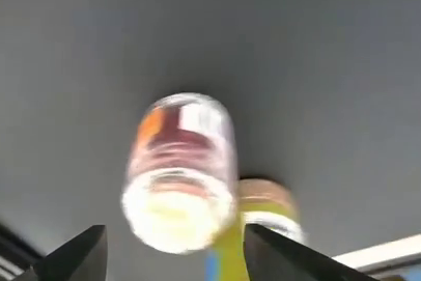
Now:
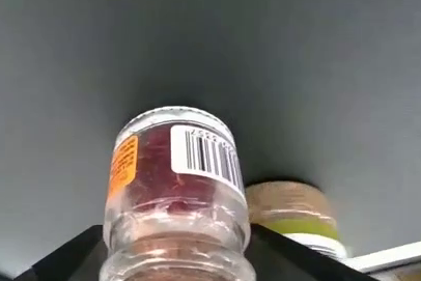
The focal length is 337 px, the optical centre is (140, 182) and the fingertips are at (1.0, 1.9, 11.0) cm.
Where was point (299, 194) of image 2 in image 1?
[269, 187]
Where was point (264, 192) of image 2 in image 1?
[244, 184]
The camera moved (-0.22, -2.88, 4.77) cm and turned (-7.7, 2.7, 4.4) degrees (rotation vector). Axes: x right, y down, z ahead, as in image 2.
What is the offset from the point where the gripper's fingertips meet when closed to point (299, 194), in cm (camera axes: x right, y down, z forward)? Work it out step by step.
Match in image 1: (269, 187)
Lens distortion: small
Corrected for the turn = (269, 187) rotated by (7.7, -2.7, -4.4) degrees = (250, 133)
Parallax in y = 133 - 194 = -61 px
Pixels from centre = 133 - 182 = -49 px
Depth = (focal length × move down - pixels from centre × move ahead) / parallax = (337 × (-2.88) - (-49) × 4.77) / (-61) = (-970.56 - (-233.73)) / (-61) = -736.83 / (-61) = 12.1 cm
Right of the camera = (x - centre x) × depth / focal length = (299 - 140) × 12.1 / 337 = 5.7 cm
Down from the camera = (y - centre y) × depth / focal length = (194 - 182) × 12.1 / 337 = 0.4 cm
From the fingertips = (right, down, depth) - fingertips = (5.7, 0.4, 12.1) - (1.0, 1.9, 11.0) = (4.7, -1.5, 1.1) cm
Would the fingertips close on that exact spot? no
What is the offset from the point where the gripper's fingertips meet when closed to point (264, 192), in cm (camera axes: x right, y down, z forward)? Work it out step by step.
Match in image 1: (244, 184)
Lens distortion: small
Corrected for the turn = (244, 184) rotated by (7.7, -2.7, -4.4) degrees = (226, 131)
Parallax in y = 131 - 192 = -61 px
Pixels from centre = 131 - 182 = -51 px
Depth = (focal length × move down - pixels from centre × move ahead) / parallax = (337 × (-2.88) - (-51) × 4.77) / (-61) = (-970.56 - (-243.27)) / (-61) = -727.29 / (-61) = 11.9 cm
Right of the camera = (x - centre x) × depth / focal length = (264 - 140) × 11.9 / 337 = 4.4 cm
Down from the camera = (y - centre y) × depth / focal length = (192 - 182) × 11.9 / 337 = 0.4 cm
From the fingertips = (right, down, depth) - fingertips = (4.4, 0.4, 11.9) - (1.0, 1.9, 11.0) = (3.4, -1.5, 0.9) cm
Would the fingertips close on that exact spot? maybe
